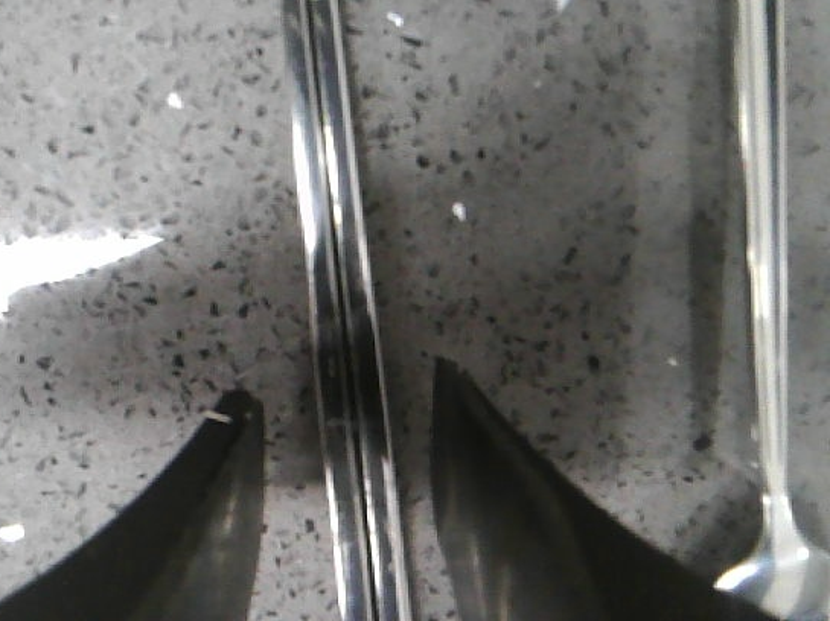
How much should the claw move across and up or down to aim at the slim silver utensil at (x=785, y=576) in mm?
82 to the right, then 41 down
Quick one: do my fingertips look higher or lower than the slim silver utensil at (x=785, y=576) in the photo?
higher
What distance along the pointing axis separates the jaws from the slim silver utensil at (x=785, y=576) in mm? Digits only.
15
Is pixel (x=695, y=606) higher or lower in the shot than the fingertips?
lower
